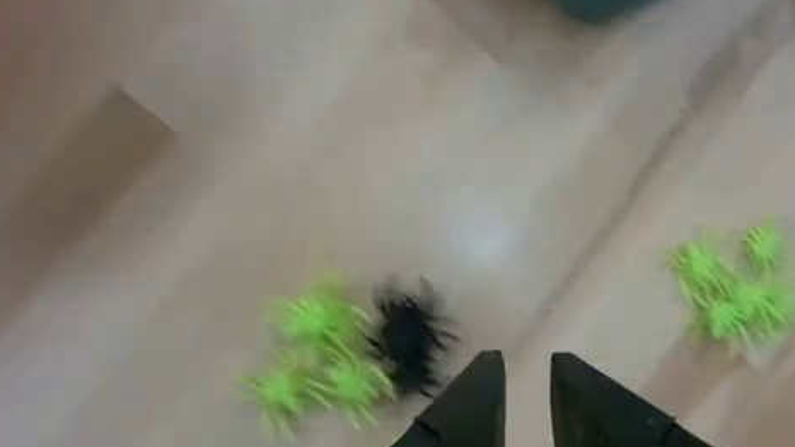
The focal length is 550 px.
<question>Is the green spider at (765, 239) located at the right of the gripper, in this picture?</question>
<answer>Yes.</answer>
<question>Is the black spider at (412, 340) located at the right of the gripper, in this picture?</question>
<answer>No.</answer>
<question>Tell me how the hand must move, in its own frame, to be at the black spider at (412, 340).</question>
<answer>Left 35 mm / down 36 mm / forward 88 mm.</answer>
